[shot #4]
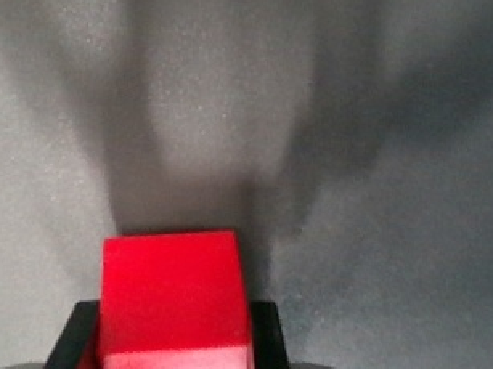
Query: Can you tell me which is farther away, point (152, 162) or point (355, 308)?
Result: Point (355, 308) is more distant.
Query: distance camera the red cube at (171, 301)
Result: Maybe 15.0 cm.
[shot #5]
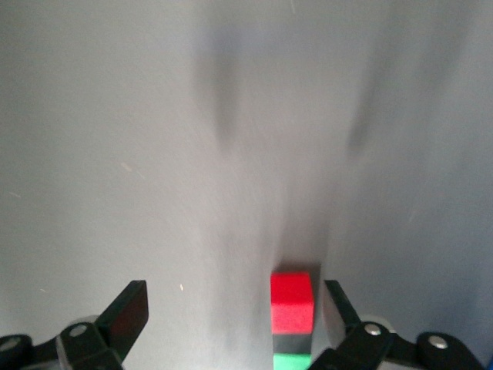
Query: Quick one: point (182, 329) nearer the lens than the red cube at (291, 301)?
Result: nope
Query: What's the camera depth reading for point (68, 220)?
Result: Somewhere near 26.1 cm.
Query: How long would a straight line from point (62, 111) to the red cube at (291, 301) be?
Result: It comes to 22.8 cm.
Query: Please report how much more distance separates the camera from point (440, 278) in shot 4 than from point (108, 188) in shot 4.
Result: Estimated 2.8 cm.
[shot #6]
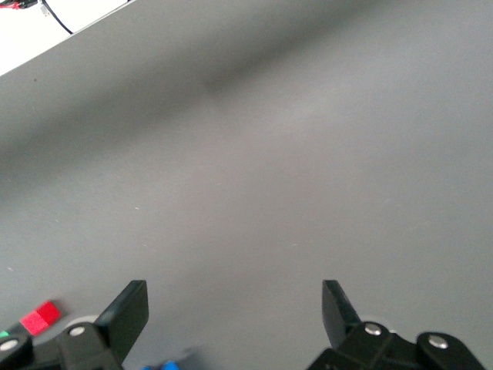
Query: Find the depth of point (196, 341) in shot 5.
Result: Around 32.2 cm.
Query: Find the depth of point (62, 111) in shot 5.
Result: Roughly 21.6 cm from the viewpoint.
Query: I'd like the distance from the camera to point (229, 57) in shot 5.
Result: I'd estimate 19.2 cm.
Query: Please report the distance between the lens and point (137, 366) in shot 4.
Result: About 14.4 cm.
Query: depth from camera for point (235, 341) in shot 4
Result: Roughly 14.4 cm.
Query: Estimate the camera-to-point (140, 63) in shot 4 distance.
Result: Approximately 14.1 cm.
